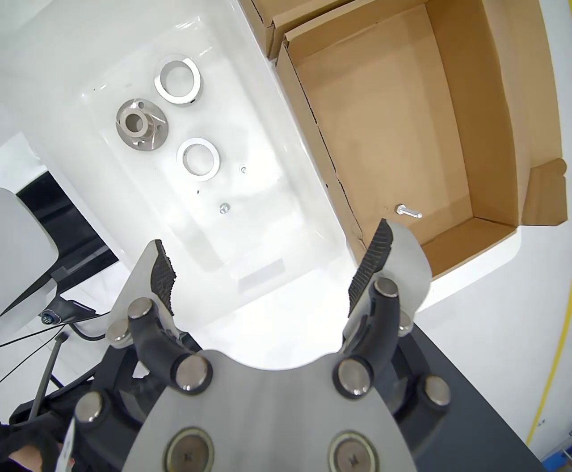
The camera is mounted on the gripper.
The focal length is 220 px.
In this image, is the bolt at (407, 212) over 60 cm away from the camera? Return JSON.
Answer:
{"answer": false}
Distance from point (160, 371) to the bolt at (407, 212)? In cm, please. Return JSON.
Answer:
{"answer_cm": 32.7}
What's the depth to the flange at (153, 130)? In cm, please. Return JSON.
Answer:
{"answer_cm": 23.9}
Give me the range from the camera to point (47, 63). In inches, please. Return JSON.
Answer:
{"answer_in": 8.5}
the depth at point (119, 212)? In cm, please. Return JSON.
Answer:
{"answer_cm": 27.6}
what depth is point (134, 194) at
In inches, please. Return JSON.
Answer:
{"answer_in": 10.7}
